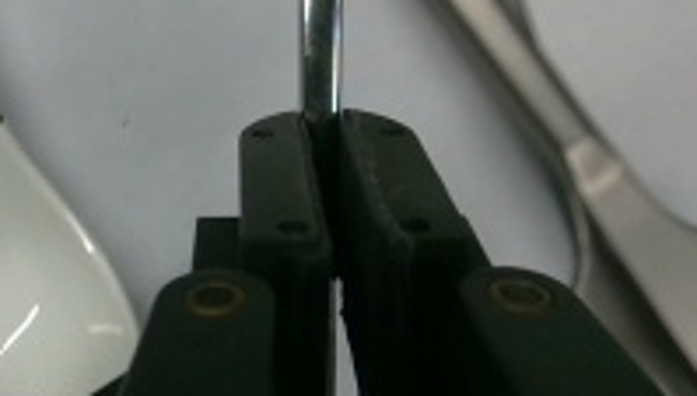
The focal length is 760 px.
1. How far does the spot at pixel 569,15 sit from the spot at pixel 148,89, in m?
0.090m
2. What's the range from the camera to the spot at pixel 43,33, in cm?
13.9cm
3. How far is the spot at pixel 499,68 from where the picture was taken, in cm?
16.1cm
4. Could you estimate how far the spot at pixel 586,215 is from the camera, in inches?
6.6in
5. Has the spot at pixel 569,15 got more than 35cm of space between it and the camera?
Nope
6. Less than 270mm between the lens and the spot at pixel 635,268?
Yep
